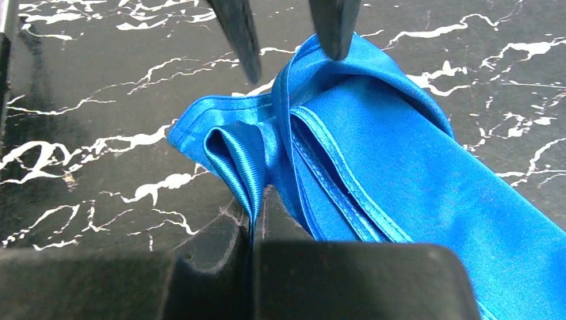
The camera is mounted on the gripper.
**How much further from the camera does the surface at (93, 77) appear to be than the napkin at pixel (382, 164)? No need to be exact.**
About 38 mm.

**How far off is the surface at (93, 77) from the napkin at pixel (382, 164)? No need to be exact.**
About 186 mm.

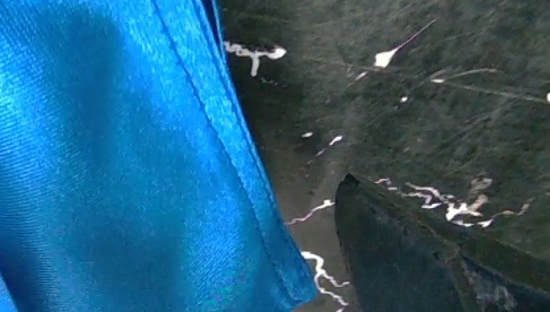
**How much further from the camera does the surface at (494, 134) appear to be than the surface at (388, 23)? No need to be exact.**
About 28 mm.

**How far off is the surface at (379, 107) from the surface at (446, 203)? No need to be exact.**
About 44 mm.

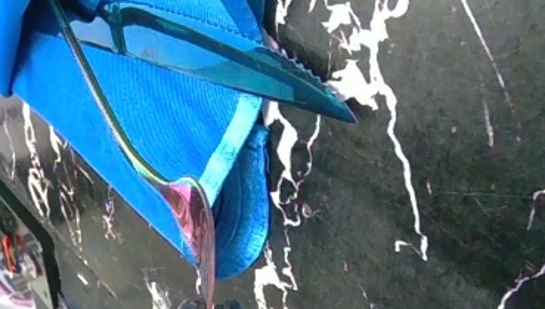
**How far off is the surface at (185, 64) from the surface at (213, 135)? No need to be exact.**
About 24 mm.

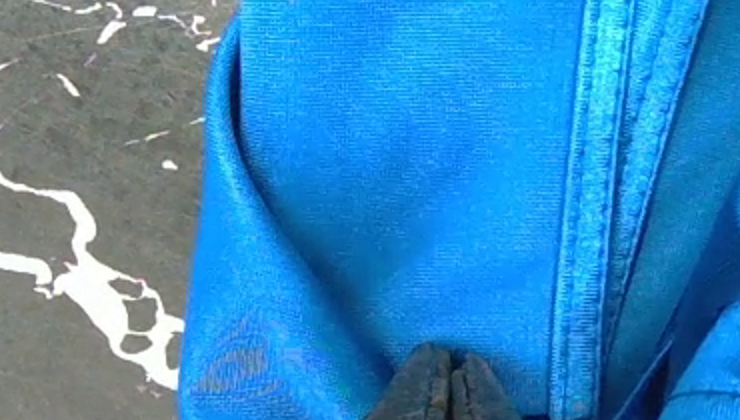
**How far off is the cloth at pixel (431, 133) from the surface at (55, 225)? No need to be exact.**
About 75 mm.

